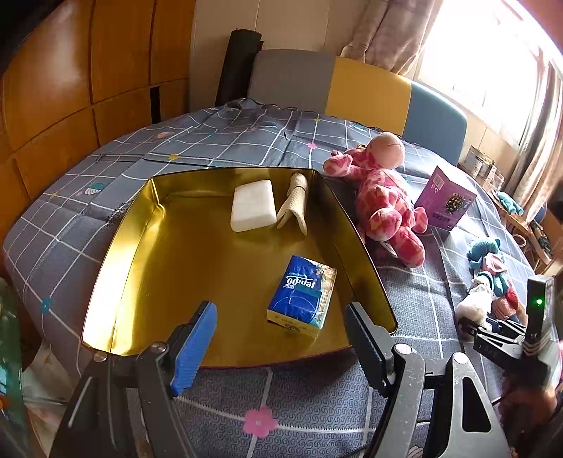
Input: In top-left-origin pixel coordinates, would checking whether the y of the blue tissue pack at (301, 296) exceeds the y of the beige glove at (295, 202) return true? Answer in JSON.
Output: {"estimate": "yes"}
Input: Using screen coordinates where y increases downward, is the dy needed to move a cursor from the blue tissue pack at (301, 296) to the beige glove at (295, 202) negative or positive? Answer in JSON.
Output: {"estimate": "negative"}
